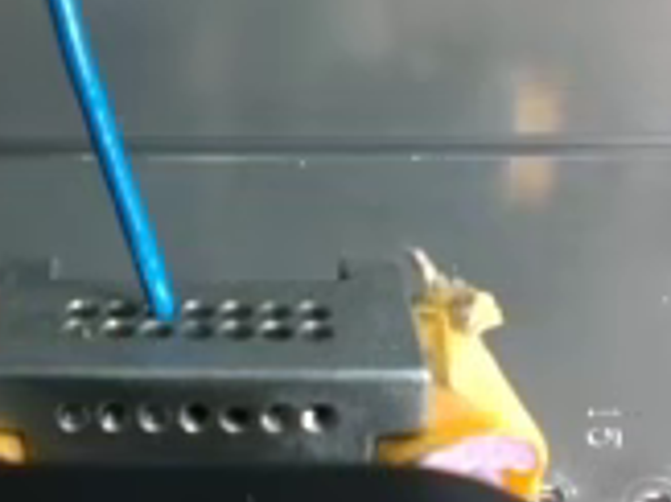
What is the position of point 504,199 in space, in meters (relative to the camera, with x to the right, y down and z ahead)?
(0.031, -0.010, 0.236)

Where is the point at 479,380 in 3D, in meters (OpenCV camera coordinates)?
(0.015, 0.014, 0.134)

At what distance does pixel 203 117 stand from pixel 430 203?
0.047m

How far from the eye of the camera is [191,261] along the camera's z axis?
0.819ft

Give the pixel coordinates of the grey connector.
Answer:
[191, 343]

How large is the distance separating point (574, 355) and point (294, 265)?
0.184 ft

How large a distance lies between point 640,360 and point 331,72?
0.260 feet

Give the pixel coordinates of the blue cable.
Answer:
(76, 43)

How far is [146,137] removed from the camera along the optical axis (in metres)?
0.244

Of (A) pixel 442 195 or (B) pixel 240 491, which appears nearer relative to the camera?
(B) pixel 240 491

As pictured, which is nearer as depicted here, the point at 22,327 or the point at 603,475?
the point at 22,327

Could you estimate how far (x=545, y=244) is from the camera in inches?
9.33

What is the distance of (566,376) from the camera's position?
0.798 feet

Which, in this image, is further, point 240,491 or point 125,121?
point 125,121

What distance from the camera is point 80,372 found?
11.9 cm

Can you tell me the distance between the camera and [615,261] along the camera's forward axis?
0.236m

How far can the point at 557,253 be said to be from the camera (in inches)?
9.33

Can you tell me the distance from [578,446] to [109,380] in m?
0.147

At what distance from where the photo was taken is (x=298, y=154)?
24.0 centimetres
